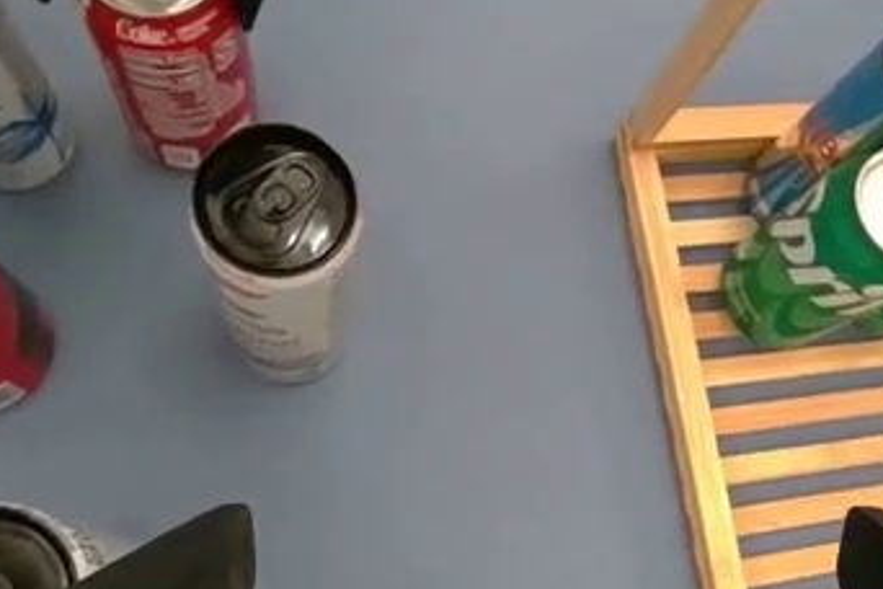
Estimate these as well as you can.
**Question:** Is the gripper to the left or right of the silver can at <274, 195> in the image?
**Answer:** right

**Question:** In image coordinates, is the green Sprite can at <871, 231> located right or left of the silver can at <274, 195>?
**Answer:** right

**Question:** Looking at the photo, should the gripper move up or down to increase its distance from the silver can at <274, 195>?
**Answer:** down

